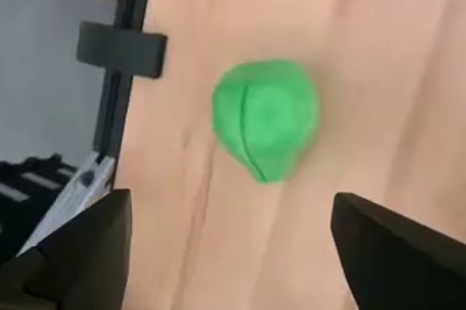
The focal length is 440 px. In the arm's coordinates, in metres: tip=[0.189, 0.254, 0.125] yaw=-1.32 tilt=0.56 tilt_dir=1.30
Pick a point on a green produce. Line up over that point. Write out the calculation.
Green produce: pixel (265, 118)
Spot straight below the gripper: (326, 152)
Offset right in the image ≈ -0.017 m
Offset up in the image ≈ 0.019 m
Image right, in the arm's axes = (cos(yaw), sin(yaw)) = (cos(-1.32), sin(-1.32)) = (0.248, -0.969)
Image up, in the arm's axes = (-sin(yaw), cos(yaw)) = (0.969, 0.248)
Move = offset right · image right + offset up · image up = -0.017 · (0.248, -0.969) + 0.019 · (0.969, 0.248) = (0.014, 0.021) m
New position = tip + move = (0.189, 0.254) + (0.014, 0.021) = (0.203, 0.275) m
Length of the move = √(0.014² + 0.021²) = 0.025 m
Lined up before moving (within 0.02 m)? 0.025 ≥ 0.02, so no
